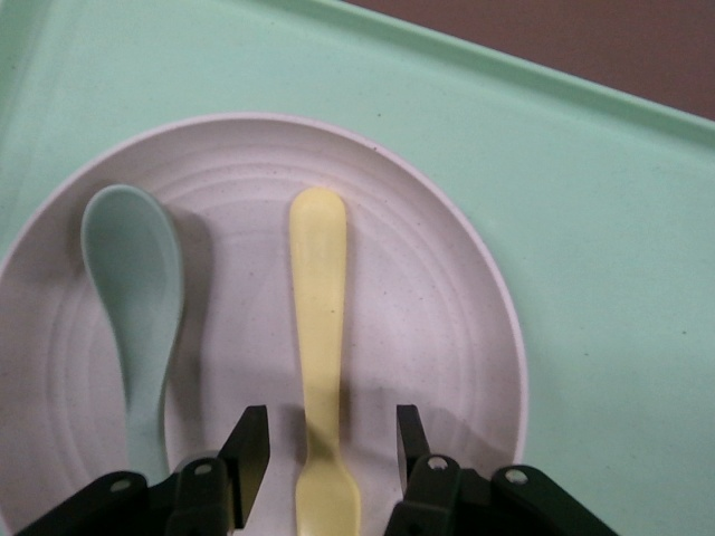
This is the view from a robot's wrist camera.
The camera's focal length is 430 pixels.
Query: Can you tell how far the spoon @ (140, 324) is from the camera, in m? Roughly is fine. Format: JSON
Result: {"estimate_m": 0.16}
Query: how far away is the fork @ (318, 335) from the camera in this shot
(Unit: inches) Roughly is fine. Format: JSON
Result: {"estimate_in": 6}
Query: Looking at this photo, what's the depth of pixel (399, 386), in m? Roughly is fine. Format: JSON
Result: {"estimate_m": 0.17}
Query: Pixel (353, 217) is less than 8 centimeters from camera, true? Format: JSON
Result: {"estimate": false}
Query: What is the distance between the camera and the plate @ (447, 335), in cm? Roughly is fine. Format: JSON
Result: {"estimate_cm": 17}
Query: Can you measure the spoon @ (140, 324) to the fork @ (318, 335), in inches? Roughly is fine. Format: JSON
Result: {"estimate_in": 3}
